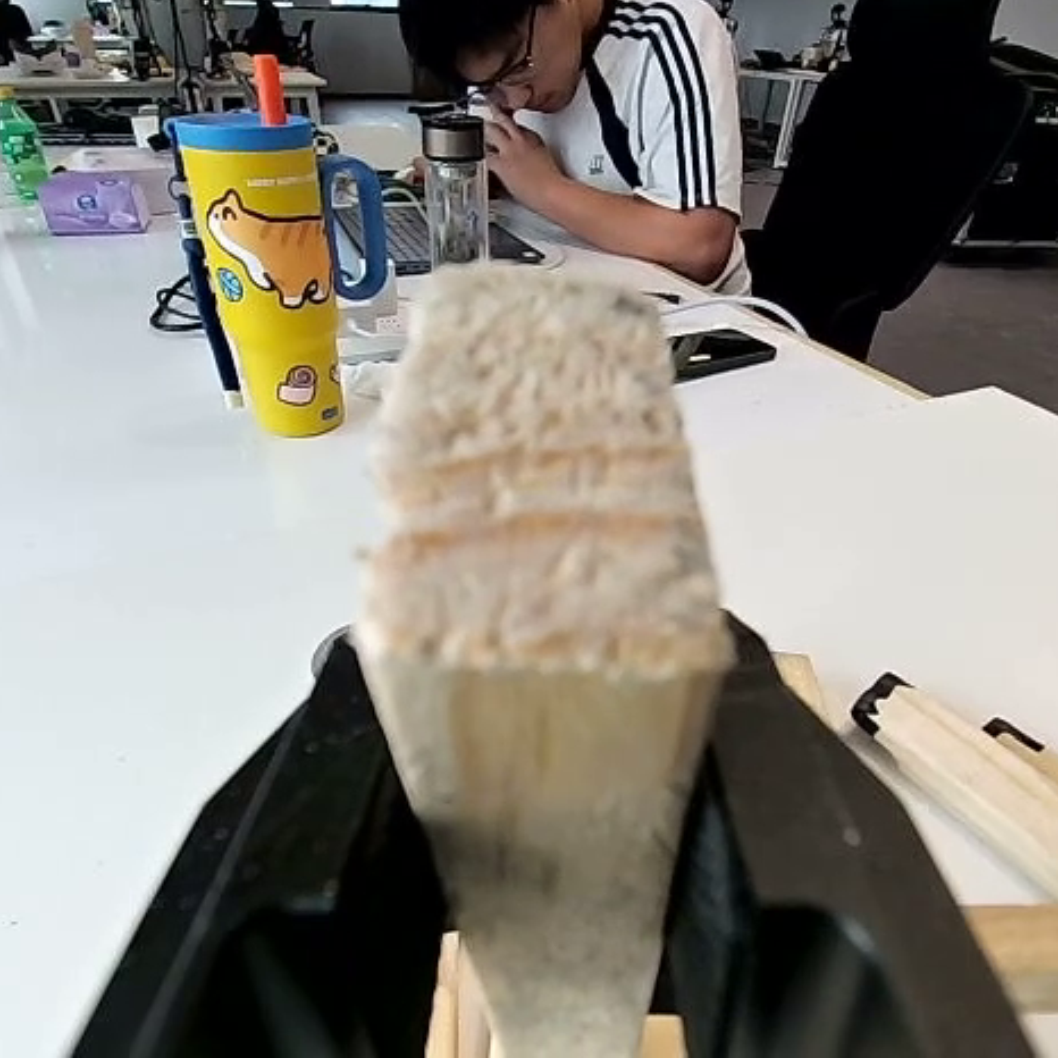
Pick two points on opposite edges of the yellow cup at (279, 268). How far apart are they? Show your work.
Physical span ≈ 13.7 cm
Edges: (211, 285), (385, 243)
Apparent span = √((385 − 211)² + (285 − 243)²) = 179 px
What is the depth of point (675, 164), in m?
0.960
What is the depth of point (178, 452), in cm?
52.3
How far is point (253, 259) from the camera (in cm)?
46.2
